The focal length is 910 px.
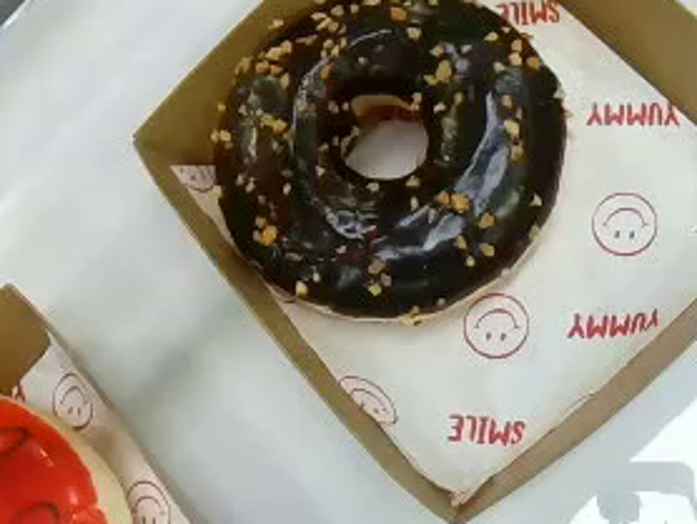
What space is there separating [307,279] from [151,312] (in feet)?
0.200

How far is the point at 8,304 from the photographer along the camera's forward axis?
261 millimetres

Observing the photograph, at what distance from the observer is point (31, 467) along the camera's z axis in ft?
0.770

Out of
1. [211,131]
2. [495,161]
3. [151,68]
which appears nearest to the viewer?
[495,161]

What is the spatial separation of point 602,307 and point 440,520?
7.0 cm

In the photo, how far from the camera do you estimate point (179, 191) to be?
0.816 feet

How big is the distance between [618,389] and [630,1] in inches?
4.11

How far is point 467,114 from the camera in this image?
0.730ft

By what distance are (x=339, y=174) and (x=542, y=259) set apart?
5.7 centimetres

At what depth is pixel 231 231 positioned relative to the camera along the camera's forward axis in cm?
23.7

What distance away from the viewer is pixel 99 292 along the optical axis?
272mm

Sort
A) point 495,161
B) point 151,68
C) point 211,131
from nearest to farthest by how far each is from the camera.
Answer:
point 495,161, point 211,131, point 151,68

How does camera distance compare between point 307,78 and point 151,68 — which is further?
point 151,68

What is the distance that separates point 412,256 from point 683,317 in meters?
0.071

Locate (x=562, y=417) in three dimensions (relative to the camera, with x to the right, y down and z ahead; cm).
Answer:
(5.4, 3.8, 22.1)

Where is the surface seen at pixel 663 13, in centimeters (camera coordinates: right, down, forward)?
(8.2, -6.7, 22.6)

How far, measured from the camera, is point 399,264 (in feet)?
0.731

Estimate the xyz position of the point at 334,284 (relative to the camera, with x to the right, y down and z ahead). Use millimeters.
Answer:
(-3, 6, 227)

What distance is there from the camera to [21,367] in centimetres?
26.9

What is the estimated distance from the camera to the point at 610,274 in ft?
0.754

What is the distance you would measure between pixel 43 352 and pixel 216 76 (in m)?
0.099

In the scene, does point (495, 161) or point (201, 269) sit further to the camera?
point (201, 269)

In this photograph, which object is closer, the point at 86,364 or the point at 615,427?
the point at 615,427
